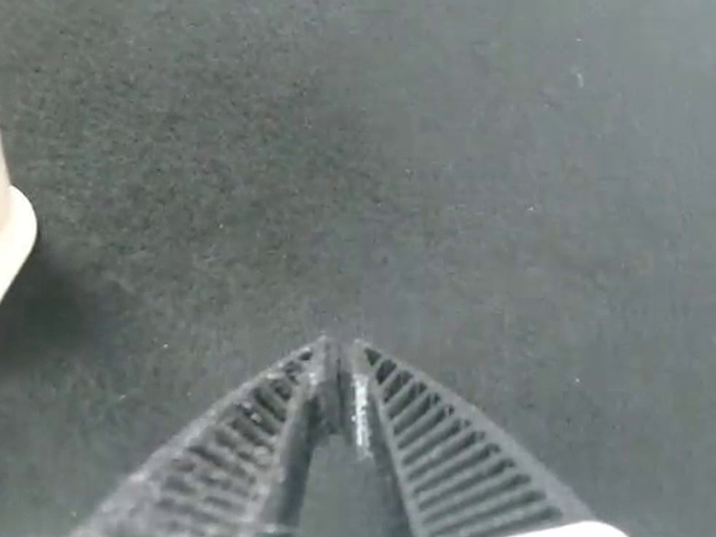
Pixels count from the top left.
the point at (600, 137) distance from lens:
11.1 inches
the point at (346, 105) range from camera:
9.6 inches
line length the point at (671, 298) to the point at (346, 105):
5.9 inches
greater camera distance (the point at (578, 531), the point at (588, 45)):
the point at (588, 45)
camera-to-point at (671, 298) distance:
10.0 inches
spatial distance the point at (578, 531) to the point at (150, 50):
8.1 inches
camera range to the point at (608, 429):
8.6 inches
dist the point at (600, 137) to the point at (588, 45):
2.2 inches
